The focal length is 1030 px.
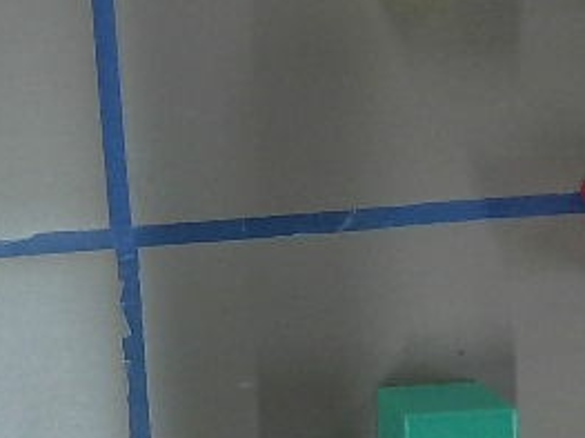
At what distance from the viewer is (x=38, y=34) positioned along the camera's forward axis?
45.4 cm

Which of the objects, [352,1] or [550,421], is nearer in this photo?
[352,1]

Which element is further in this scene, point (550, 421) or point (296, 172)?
point (550, 421)

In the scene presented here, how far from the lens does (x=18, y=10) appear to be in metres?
0.452

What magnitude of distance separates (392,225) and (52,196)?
0.516ft

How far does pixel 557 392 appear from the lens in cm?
50.9

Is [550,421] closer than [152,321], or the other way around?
[152,321]

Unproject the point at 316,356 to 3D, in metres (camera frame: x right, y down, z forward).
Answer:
(0.011, 0.065, 0.488)

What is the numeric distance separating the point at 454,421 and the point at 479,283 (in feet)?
0.252

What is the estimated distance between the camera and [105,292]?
1.539 ft

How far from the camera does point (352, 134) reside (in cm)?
48.2

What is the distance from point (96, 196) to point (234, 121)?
7.1 cm

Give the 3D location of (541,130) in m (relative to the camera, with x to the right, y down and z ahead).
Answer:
(0.112, -0.040, 0.497)

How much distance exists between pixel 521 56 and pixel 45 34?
21.5 centimetres

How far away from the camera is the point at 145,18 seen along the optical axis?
46.1 centimetres

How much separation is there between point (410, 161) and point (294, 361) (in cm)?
10.6

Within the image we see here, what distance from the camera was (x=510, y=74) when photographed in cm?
49.2

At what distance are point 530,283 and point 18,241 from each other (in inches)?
9.39

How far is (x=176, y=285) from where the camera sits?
1.556ft

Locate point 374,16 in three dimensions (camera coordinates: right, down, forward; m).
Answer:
(0.036, -0.090, 0.479)

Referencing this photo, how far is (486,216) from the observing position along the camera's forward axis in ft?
1.627
